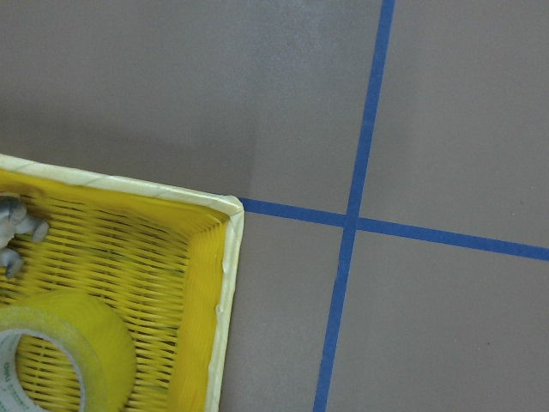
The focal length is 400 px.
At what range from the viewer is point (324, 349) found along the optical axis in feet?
1.03

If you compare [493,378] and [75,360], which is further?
[493,378]

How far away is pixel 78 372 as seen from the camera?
0.25 metres

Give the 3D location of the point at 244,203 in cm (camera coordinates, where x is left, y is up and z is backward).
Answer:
(2.4, 0.1, -31.3)

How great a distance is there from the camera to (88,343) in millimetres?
252

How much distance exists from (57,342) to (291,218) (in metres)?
0.18

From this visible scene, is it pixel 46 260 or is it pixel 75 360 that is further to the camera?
pixel 46 260

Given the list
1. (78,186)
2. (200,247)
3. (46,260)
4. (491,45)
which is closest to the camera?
(78,186)

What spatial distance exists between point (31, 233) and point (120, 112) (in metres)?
0.11

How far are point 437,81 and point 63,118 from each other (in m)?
0.30

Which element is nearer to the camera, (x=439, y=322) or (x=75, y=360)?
(x=75, y=360)

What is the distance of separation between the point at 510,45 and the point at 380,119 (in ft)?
0.41

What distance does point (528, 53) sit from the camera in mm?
324

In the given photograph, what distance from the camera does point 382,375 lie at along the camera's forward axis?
31.7cm

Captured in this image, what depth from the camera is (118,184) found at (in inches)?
9.30

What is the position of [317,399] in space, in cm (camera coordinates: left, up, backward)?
(-3.4, -15.5, -31.4)

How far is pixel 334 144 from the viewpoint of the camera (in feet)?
1.04

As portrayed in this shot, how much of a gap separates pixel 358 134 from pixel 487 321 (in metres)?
0.18

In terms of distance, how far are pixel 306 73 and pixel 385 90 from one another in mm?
65

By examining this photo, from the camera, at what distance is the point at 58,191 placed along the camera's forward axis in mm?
271

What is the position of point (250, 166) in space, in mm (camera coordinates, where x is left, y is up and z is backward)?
(20, 31, -315)

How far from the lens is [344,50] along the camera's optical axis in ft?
1.04

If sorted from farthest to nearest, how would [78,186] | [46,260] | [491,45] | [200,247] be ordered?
1. [491,45]
2. [46,260]
3. [200,247]
4. [78,186]
